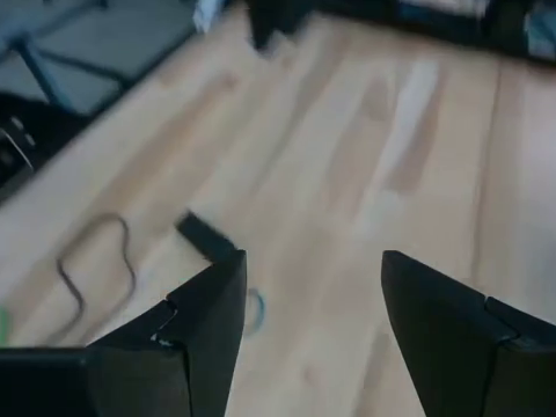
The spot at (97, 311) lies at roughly 26 centimeters from the camera.
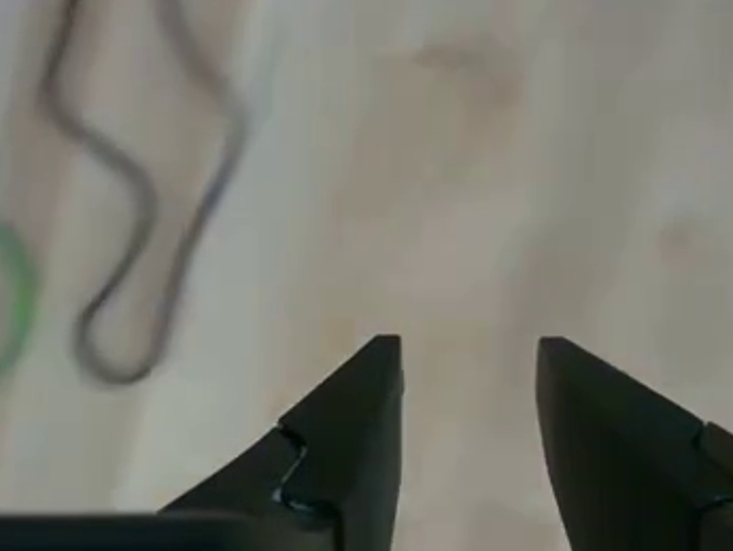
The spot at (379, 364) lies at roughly 9 centimeters from the camera.
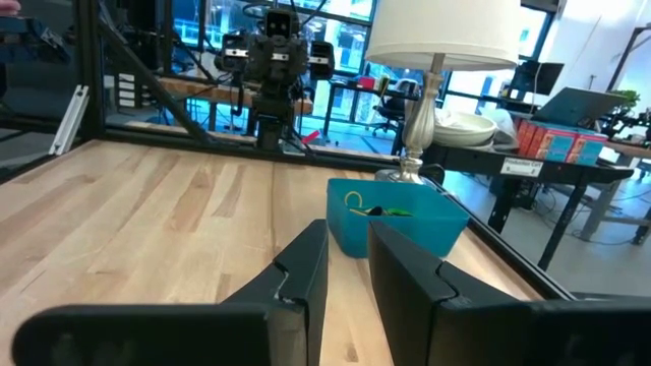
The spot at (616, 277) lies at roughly 225 centimeters from the camera.
